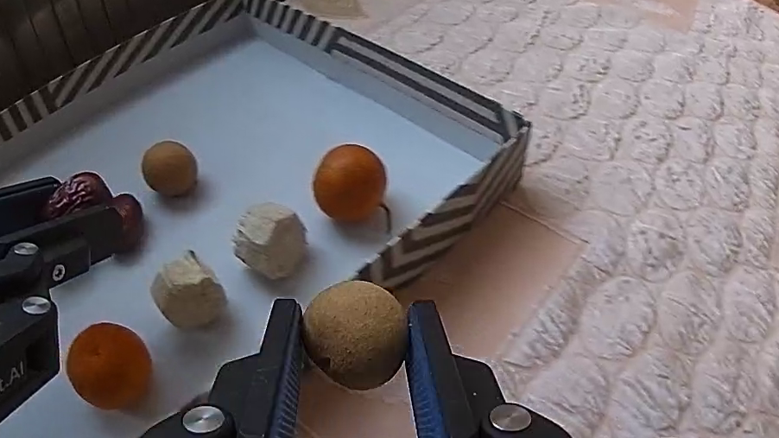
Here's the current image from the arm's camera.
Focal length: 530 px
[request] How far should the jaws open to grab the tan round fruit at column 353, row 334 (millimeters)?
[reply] approximately 22 mm
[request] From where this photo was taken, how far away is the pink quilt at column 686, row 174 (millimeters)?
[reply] approximately 238 mm
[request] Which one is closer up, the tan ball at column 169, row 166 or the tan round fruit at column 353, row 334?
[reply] the tan round fruit
